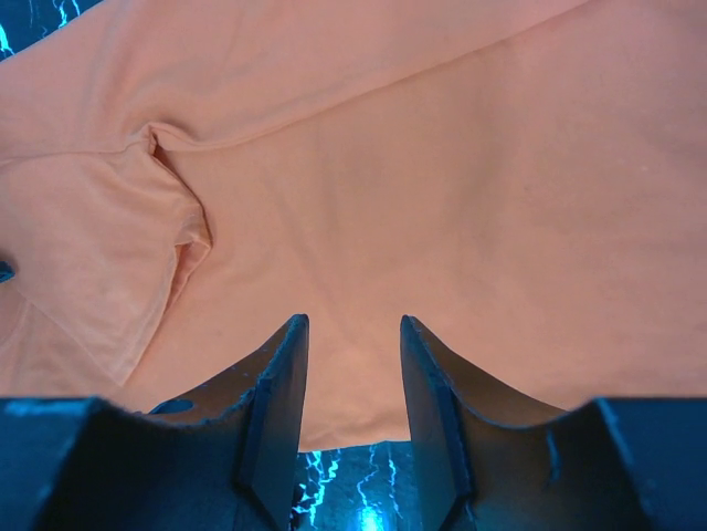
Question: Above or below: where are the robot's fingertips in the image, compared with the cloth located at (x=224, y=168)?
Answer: The robot's fingertips appear below the cloth located at (x=224, y=168) in the image.

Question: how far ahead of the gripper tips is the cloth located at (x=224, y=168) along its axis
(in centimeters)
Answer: 14.7 centimeters ahead.

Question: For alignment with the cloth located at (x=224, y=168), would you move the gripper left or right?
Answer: That's left.

